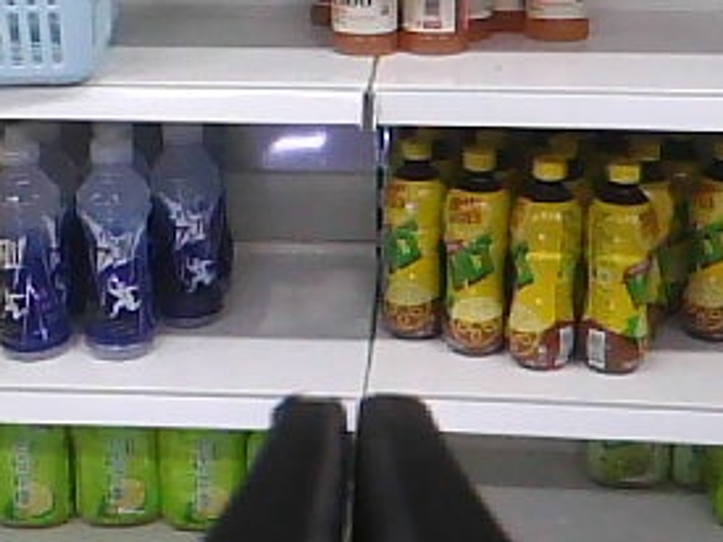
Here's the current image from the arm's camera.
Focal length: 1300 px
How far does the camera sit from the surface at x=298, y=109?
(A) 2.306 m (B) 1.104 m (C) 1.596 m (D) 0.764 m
B
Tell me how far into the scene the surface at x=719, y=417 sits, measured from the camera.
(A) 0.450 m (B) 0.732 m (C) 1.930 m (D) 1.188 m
D
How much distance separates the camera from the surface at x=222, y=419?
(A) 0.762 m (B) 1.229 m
B
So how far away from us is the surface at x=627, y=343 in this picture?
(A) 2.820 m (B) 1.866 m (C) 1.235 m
C
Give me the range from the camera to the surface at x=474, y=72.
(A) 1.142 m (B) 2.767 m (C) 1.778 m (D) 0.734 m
A
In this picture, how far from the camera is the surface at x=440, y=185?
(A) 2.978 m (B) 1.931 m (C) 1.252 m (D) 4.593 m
C
